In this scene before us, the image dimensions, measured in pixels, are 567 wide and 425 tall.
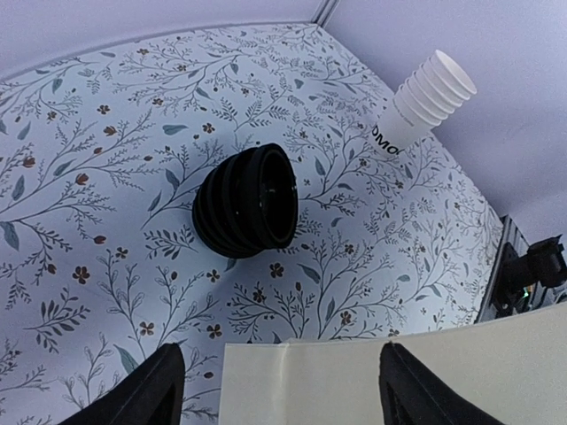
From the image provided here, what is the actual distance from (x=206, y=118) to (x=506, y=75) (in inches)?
24.98

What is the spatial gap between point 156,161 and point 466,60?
0.674m

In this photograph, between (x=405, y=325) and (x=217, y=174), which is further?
(x=405, y=325)

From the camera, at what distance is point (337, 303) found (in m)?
0.323

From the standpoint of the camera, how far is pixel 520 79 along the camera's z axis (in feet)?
1.566

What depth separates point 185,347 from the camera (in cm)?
24.2

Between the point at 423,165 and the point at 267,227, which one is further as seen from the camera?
the point at 423,165

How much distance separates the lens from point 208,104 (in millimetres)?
396

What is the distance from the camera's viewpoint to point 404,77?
673 mm

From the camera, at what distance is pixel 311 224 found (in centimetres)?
36.3

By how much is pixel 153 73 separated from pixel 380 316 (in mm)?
451

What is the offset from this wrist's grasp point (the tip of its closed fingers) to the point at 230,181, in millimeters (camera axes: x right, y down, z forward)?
(-39, -72, 138)

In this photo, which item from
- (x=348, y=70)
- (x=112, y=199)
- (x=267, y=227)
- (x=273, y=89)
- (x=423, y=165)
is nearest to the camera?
(x=267, y=227)

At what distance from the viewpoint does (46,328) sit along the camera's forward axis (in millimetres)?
195

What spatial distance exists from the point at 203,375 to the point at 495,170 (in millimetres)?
752

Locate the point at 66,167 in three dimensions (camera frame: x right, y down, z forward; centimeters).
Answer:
(-23.5, -4.4, 27.1)

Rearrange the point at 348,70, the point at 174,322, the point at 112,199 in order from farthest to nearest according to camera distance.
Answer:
the point at 348,70 → the point at 112,199 → the point at 174,322

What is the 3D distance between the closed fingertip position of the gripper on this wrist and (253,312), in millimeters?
198

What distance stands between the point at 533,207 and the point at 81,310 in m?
0.891

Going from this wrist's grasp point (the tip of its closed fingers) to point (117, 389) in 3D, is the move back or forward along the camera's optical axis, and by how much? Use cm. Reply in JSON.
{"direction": "back", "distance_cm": 3.3}

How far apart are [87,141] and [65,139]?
0.096ft

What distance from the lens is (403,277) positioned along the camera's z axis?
0.380 meters

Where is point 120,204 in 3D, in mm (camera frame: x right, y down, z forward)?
(-165, -3, 280)

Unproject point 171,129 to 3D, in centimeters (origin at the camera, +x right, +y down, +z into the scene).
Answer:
(-13.6, -9.8, 35.1)

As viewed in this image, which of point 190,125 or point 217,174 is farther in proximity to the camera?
point 190,125

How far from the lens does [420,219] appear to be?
1.492ft

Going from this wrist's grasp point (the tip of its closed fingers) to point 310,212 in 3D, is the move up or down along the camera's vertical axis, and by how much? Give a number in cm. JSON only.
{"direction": "up", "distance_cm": 4.7}
